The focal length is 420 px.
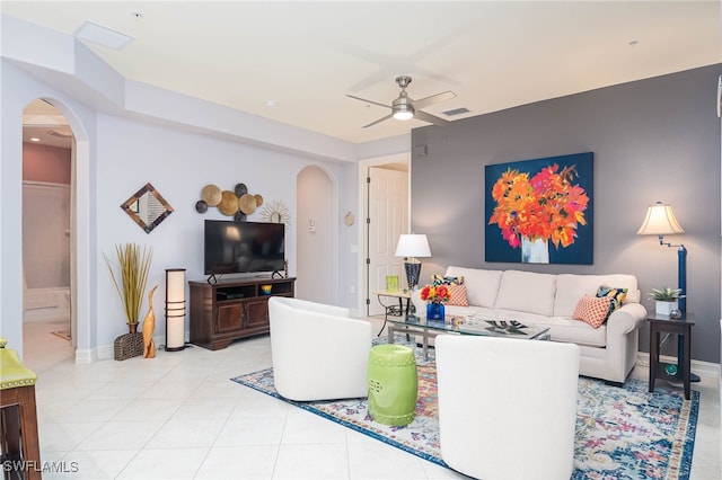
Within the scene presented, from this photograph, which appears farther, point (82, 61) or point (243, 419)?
point (82, 61)

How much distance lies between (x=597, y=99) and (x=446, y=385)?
149 inches

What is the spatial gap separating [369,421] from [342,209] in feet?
15.0

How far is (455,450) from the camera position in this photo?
211cm

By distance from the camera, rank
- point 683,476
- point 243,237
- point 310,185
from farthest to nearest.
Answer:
point 310,185 > point 243,237 > point 683,476

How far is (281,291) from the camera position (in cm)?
548

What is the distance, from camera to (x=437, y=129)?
5.72 metres

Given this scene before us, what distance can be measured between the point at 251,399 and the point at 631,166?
4154 millimetres

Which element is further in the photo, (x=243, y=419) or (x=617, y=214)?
(x=617, y=214)

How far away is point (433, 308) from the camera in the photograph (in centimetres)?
382

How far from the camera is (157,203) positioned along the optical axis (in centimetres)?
472

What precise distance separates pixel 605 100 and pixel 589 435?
3359 millimetres

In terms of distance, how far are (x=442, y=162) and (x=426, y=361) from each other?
275 centimetres

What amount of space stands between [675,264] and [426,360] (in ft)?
8.17

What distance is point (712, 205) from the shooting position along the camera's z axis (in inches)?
147

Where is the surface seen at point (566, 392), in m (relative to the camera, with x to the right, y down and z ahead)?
(0.92, 0.68, 1.88)

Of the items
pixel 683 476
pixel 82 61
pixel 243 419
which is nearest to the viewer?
pixel 683 476

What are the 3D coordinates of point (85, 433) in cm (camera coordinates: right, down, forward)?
(-171, 120, 261)

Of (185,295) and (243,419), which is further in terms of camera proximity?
(185,295)

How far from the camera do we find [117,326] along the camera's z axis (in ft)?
14.4

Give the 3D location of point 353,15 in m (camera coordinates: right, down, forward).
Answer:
(-0.05, -1.58, 2.96)

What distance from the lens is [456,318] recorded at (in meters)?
3.90

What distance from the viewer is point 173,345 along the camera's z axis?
4.55 m
